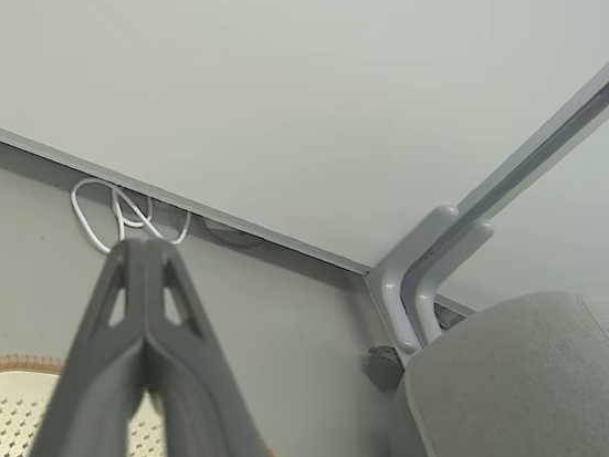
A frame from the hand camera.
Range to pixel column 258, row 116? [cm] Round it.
73
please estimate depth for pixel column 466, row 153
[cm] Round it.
84
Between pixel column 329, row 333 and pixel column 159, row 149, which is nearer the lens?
pixel column 159, row 149
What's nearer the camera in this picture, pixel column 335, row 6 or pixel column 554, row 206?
pixel column 335, row 6
